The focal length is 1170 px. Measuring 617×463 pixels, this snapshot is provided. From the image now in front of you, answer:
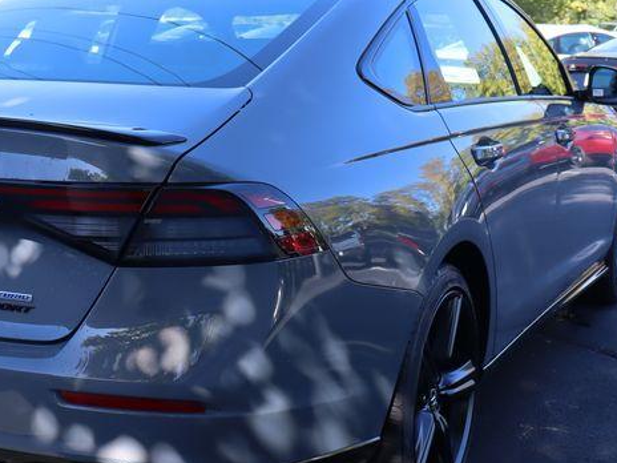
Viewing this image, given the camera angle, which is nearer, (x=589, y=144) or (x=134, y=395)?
(x=134, y=395)

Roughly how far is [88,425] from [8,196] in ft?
1.73

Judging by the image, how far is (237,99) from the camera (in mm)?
2816

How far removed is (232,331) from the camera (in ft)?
8.27

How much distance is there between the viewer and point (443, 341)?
11.5 feet

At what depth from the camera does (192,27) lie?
11.2ft

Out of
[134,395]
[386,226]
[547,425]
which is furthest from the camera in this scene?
[547,425]

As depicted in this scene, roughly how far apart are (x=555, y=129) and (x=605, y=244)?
4.15ft

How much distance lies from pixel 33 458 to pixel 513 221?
2.09 meters

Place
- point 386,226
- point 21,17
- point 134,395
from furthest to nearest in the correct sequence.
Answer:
point 21,17 → point 386,226 → point 134,395

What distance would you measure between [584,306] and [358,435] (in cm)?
379

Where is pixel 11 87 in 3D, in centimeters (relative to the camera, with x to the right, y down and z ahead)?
(-77, -37, 298)

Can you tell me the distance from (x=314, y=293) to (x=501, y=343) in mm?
1610

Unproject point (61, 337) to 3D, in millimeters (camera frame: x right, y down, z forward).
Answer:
(-533, 229, 2504)

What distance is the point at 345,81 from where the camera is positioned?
316cm

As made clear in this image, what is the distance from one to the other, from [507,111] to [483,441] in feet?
3.85

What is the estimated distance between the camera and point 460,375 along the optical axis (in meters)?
3.65

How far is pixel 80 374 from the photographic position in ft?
8.12

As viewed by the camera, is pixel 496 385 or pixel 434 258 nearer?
pixel 434 258

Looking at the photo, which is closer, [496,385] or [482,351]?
[482,351]

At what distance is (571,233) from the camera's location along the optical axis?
16.3 ft

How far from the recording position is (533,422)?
453cm

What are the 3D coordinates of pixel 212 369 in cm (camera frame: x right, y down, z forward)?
(-21, 29, 250)
